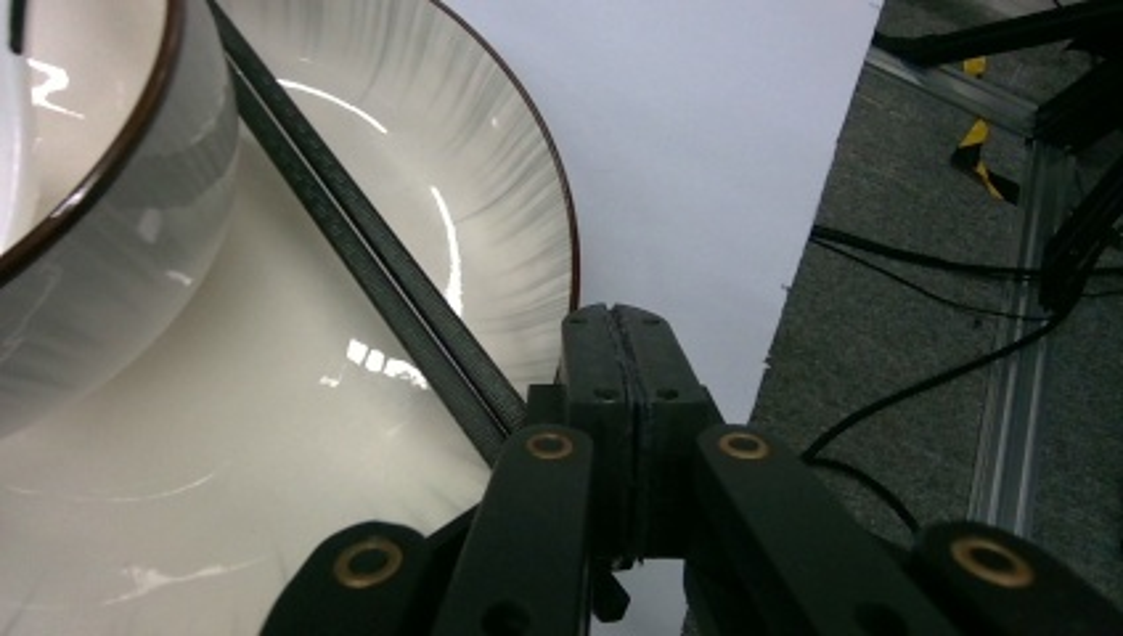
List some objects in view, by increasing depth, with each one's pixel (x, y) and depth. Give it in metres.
- black chopstick: [475, 390], 0.120 m
- white plate: [279, 414], 0.128 m
- white bowl: [438, 133], 0.146 m

